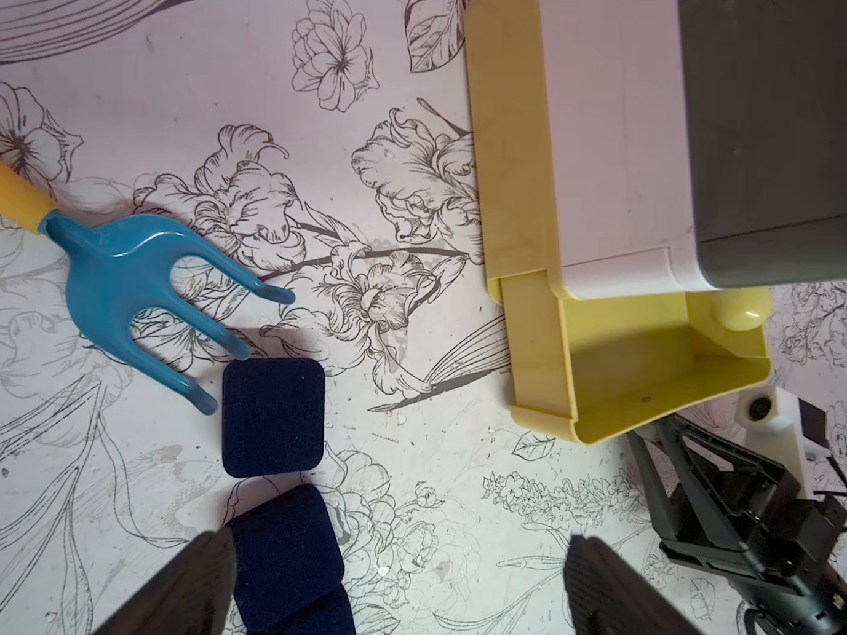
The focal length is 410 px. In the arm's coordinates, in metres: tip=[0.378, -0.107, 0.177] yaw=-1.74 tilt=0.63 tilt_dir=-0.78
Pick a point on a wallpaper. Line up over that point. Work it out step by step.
Wallpaper: pixel (247, 98)
Going straight down, the gripper lands at: (300, 430)
Gap right in the picture ≈ -0.029 m
Gap up in the picture ≈ 0.178 m
Picture right, in the arm's axes = (cos(yaw), sin(yaw)) = (cos(-1.74), sin(-1.74)) = (-0.168, -0.986)
Picture up, in the arm's axes = (-sin(yaw), cos(yaw)) = (0.986, -0.168)
Move = gap right × picture right + gap up × picture up = -0.029 × (-0.168, -0.986) + 0.178 × (0.986, -0.168) = (0.180, -0.001) m
Goal = tip + move = (0.378, -0.107) + (0.180, -0.001) = (0.558, -0.108) m
Distance to move = √(0.180² + (-0.001)²) = 0.180 m
Lined up already (within 0.02 m)? 0.180 ≥ 0.02, so no
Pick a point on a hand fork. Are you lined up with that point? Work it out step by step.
Hand fork: pixel (124, 255)
Going straight down, the gripper lands at: (300, 430)
Gap right in the picture ≈ -0.086 m
Gap up in the picture ≈ 0.088 m
Picture right, in the arm's axes = (cos(yaw), sin(yaw)) = (cos(-1.74), sin(-1.74)) = (-0.168, -0.986)
Picture up, in the arm's axes = (-sin(yaw), cos(yaw)) = (0.986, -0.168)
Move = gap right × picture right + gap up × picture up = -0.086 × (-0.168, -0.986) + 0.088 × (0.986, -0.168) = (0.101, 0.070) m
Goal = tip + move = (0.378, -0.107) + (0.101, 0.070) = (0.479, -0.037) m
Distance to move = √(0.101² + 0.070²) = 0.123 m
Lined up (within 0.02 m)? 0.123 ≥ 0.02, so no
